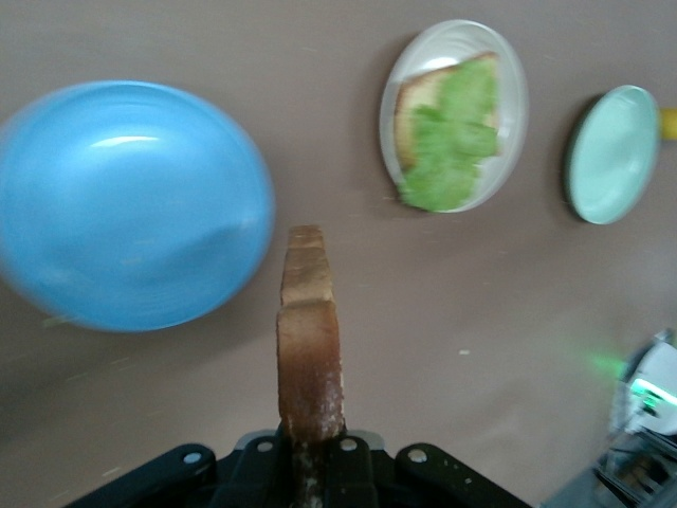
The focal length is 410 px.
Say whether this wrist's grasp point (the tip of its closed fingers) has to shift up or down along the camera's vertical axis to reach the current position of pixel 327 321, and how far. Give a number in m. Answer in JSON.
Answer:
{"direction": "up", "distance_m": 0.042}

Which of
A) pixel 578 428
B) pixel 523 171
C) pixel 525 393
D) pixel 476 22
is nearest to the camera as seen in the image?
pixel 476 22

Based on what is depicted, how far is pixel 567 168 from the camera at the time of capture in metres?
0.589

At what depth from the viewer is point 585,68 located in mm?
556

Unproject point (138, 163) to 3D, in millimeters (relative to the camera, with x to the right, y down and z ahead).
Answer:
(-165, -77, 330)

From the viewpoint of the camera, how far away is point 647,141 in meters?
0.648

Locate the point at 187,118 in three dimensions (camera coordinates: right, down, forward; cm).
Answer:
(-12.6, -11.4, 33.2)

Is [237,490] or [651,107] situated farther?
[651,107]

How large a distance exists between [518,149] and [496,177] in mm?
71

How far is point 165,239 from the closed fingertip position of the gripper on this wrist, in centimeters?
25.3

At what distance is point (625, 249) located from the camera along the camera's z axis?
29.02 inches

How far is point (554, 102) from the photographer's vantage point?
0.548 m

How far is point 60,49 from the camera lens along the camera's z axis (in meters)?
0.295

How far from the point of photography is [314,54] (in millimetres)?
382

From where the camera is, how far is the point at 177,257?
1.201 feet

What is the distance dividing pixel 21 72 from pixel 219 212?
0.552 feet

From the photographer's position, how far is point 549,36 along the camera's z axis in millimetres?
512

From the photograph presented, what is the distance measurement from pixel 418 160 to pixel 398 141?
0.102ft

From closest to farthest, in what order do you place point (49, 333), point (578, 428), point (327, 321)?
point (327, 321)
point (49, 333)
point (578, 428)

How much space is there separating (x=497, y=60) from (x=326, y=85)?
8.57 inches

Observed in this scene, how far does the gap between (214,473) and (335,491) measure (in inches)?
1.56

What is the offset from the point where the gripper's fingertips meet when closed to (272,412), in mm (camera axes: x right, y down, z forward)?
(-70, 116, 310)

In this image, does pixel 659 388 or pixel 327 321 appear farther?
pixel 659 388

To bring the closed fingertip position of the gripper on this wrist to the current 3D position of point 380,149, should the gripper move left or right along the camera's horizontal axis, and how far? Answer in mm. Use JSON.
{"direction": "right", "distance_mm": 52}

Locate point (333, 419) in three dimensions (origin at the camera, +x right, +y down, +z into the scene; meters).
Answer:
(-0.002, 0.049, 0.125)

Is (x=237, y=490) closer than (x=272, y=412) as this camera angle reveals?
Yes

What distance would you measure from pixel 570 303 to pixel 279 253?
54.4 cm
